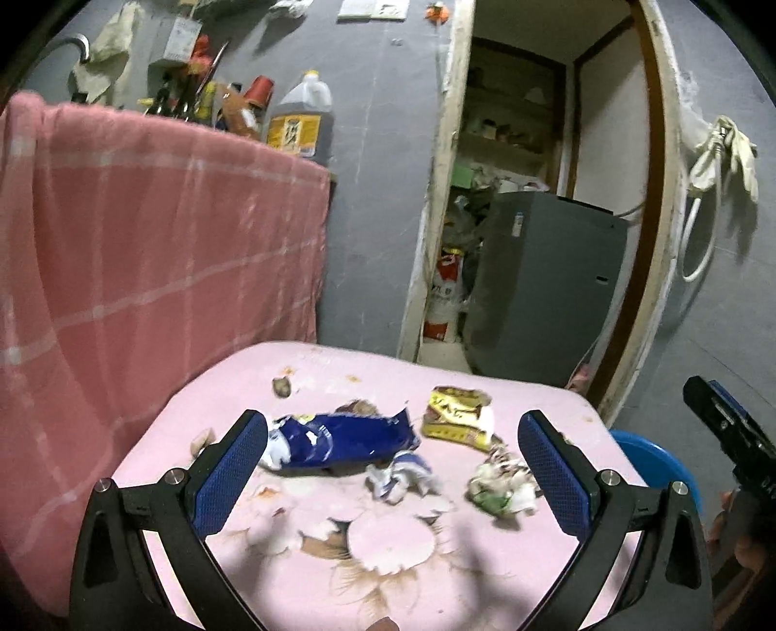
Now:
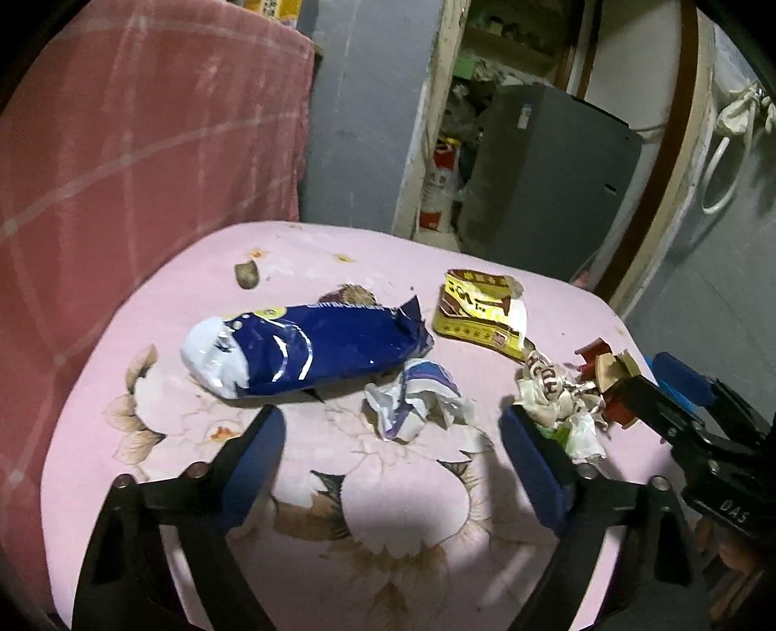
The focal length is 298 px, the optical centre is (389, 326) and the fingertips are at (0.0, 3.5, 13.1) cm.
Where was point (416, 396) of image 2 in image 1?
[398, 472]
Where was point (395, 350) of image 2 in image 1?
[389, 446]
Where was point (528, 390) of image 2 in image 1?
[484, 470]
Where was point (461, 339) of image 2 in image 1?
[442, 438]
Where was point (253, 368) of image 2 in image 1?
[293, 451]
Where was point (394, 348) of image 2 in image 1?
[388, 444]
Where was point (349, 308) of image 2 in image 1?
[357, 417]
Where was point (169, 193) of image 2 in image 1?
[216, 310]
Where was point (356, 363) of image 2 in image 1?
[361, 453]
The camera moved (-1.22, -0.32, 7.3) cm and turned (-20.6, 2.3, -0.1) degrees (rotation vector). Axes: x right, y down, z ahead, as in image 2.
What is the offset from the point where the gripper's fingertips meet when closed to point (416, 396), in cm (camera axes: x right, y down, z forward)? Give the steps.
Match in image 1: (398, 472)
Lens distortion: too large to triangulate
Estimated depth ≈ 12.1 cm
Right of the camera = (x - centre x) * depth / focal length = (416 - 389) * 12.1 / 298 = 1.1 cm
Down from the camera = (y - centre y) * depth / focal length = (396 - 326) * 12.1 / 298 = 2.8 cm
From the fingertips = (right, down, depth) - fingertips = (1.1, 2.8, 12.1) - (0.0, 3.5, 13.1) = (1.1, -0.7, -1.0) cm
Between the fingers? yes
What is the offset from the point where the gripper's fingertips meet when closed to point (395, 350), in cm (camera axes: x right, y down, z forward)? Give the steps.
Match in image 1: (389, 446)
Lens distortion: small
With the camera's turn undone = (389, 446) rotated by (20.6, -2.3, 0.1) degrees = (377, 333)
Shift in x = 377 - 395 = -18 px
Pixels from centre = 377 - 389 = -12 px
Depth = (focal length * move right - pixels from centre * move ahead) / shift = (298 * (-1.22) - (-12) * 7.3) / (-18) = (-363.56 - (-87.6)) / (-18) = -275.96 / (-18) = 15.3 cm
Right of the camera = (x - centre x) * depth / focal length = (395 - 389) * 15.3 / 298 = 0.3 cm
Down from the camera = (y - centre y) * depth / focal length = (350 - 326) * 15.3 / 298 = 1.2 cm
From the fingertips = (right, down, depth) - fingertips = (0.3, 1.2, 15.3) - (0.0, 3.5, 13.1) = (0.3, -2.3, 2.2) cm
Between the fingers? no
